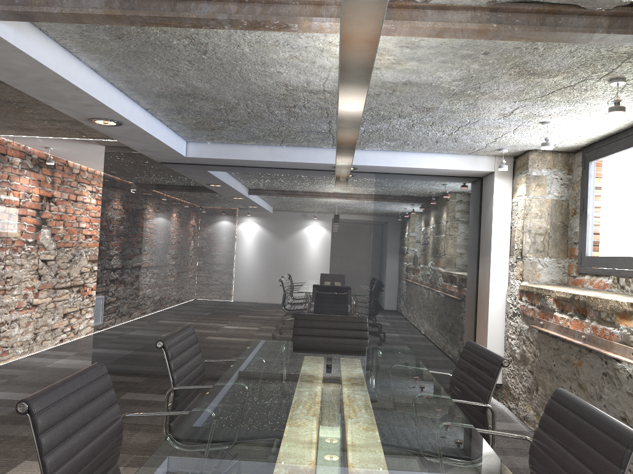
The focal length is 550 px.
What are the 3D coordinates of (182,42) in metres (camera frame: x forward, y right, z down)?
(2.47, -0.61, -0.88)

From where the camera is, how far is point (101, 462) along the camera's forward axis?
1661 mm

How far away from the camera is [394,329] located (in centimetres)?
510

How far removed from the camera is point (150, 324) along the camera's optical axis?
5192mm

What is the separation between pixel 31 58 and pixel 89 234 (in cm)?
288

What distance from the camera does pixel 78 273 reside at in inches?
190

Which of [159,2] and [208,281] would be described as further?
[208,281]

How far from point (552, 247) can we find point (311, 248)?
2.09 meters

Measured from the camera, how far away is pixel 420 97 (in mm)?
3119

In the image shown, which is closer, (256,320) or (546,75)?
(546,75)

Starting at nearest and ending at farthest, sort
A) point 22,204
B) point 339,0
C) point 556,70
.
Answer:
point 339,0
point 556,70
point 22,204

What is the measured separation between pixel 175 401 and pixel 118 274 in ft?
10.6

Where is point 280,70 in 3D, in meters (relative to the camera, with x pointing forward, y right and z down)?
(2.78, -0.18, -0.84)

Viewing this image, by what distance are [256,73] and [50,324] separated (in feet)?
9.35

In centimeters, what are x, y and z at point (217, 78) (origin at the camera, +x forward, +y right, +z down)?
(296, -53, -86)

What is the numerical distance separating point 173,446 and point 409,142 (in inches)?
133

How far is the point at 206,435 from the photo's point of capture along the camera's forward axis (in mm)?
1538

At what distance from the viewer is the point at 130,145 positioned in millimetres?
4404

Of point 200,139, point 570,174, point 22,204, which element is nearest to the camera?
point 22,204

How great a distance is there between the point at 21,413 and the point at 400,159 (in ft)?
12.7

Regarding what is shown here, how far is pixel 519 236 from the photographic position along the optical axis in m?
4.46

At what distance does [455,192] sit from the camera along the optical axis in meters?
5.12

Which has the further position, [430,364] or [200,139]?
[430,364]
